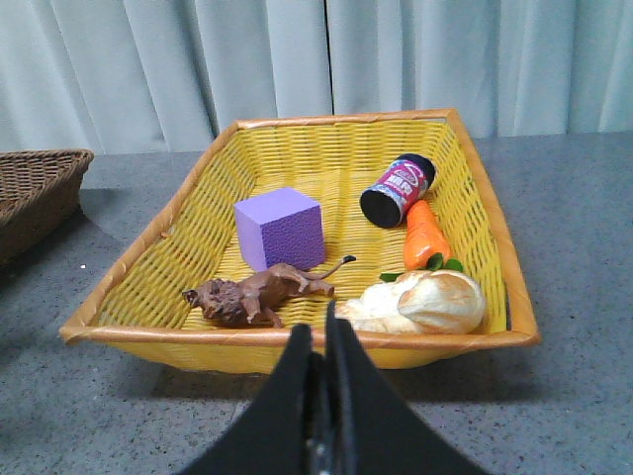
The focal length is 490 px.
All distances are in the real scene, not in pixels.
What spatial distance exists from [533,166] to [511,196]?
9.3 centimetres

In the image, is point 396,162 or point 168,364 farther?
point 396,162

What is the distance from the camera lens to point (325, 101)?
72.5 centimetres

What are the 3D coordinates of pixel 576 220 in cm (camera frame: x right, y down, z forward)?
(26.5, -0.6, 49.5)

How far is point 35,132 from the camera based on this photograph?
83.9 centimetres

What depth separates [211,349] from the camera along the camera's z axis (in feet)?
0.996

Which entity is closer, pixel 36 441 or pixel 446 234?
pixel 36 441

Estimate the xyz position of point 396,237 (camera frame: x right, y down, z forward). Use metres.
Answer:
(0.082, 0.011, 0.485)

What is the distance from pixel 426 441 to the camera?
6.7 centimetres

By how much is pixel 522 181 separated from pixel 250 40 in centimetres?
42.0

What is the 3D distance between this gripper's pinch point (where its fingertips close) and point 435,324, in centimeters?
18.2

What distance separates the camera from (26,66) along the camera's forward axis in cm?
77.6

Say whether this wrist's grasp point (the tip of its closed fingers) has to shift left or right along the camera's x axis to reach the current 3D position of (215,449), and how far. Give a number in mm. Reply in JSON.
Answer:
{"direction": "left", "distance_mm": 16}

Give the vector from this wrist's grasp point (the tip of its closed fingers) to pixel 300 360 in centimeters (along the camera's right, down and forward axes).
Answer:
(-0.5, -0.6, -2.4)

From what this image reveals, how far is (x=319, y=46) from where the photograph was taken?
682 millimetres

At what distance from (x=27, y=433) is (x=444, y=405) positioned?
274mm

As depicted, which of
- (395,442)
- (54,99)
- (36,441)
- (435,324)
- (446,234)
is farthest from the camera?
(54,99)

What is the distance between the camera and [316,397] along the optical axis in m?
0.091

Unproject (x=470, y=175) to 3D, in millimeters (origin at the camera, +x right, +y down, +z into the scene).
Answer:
(141, -45, 440)

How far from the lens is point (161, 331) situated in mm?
297

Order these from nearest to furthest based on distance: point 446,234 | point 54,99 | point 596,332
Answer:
point 596,332 < point 446,234 < point 54,99

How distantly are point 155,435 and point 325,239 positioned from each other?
0.243m

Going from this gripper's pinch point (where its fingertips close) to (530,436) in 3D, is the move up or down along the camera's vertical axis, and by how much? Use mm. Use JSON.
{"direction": "down", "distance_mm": 91}

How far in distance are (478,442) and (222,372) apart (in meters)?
0.177

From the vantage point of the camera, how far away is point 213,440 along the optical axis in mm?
306

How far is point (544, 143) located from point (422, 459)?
705 millimetres

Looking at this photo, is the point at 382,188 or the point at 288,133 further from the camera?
the point at 288,133
